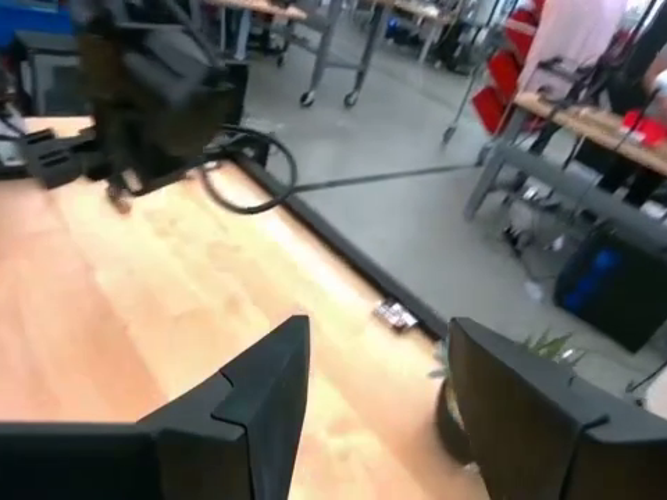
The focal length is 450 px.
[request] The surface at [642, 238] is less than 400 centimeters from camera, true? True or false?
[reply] True
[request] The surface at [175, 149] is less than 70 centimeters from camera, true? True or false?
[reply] True
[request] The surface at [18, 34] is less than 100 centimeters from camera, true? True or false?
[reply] False
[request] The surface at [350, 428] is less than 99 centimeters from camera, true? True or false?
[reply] True
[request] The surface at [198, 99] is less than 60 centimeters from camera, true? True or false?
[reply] True
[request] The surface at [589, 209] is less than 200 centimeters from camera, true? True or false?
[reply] False
